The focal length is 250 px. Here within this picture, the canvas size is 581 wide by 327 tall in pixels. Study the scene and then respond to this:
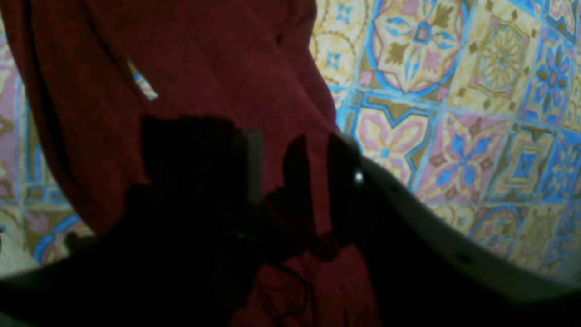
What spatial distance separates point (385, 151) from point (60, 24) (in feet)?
0.68

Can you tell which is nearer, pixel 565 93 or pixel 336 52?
pixel 336 52

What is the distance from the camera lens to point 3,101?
0.12 meters

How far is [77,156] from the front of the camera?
0.12 meters

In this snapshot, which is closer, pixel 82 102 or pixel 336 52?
pixel 82 102

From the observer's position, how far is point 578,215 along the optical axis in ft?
1.07

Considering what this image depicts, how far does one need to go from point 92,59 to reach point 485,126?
289 millimetres

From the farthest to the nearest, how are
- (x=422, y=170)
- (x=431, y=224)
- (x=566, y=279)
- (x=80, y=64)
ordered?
(x=566, y=279)
(x=422, y=170)
(x=80, y=64)
(x=431, y=224)

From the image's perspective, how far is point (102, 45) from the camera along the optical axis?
0.374 feet

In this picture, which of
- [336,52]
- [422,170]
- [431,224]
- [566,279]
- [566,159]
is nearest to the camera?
[431,224]

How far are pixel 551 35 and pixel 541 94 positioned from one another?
0.05 meters

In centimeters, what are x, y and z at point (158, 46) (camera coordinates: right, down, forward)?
(-6.3, -5.6, 11.8)

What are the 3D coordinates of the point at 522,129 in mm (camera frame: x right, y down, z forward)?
(228, -34, 242)

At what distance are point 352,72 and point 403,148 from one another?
77mm

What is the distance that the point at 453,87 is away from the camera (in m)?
0.20

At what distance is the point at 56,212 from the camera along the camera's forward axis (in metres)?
0.14

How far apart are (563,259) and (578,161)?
0.515ft

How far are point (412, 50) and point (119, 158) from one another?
200 millimetres

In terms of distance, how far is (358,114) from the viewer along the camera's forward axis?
0.594 feet

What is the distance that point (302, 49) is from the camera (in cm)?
14.8

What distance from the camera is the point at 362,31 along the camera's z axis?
6.47 inches

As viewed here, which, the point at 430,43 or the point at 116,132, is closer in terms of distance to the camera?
the point at 116,132

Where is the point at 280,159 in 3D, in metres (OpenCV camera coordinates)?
(-0.006, -0.003, 0.153)
